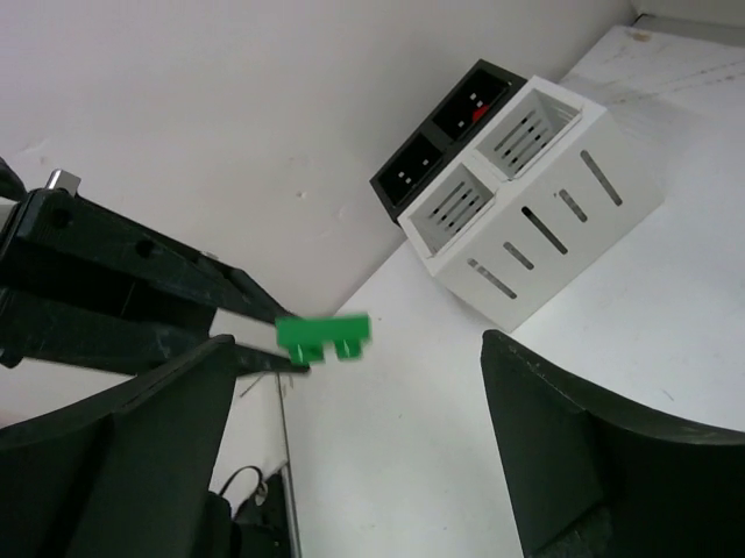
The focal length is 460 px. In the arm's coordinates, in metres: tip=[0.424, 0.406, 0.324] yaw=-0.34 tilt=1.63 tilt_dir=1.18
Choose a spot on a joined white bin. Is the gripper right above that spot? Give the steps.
Joined white bin: pixel (547, 188)
Spot straight below the gripper: (663, 534)
Gap right in the picture ≈ 0.043 m (measured in the arm's xy plane; from this camera angle, the point appears left of the landing spot)
Gap up in the picture ≈ 0.225 m
Picture right, in the arm's axes = (cos(yaw), sin(yaw)) = (cos(-0.34), sin(-0.34)) = (0.943, -0.333)
Picture up, in the arm's axes = (-sin(yaw), cos(yaw)) = (0.333, 0.943)
Move = gap right × picture right + gap up × picture up = 0.043 × (0.943, -0.333) + 0.225 × (0.333, 0.943) = (0.115, 0.198) m
New position = tip + move = (0.424, 0.406) + (0.115, 0.198) = (0.539, 0.604) m
Length of the move = √(0.115² + 0.198²) = 0.229 m
Lined up (within 0.02 m)? 0.229 ≥ 0.02, so no
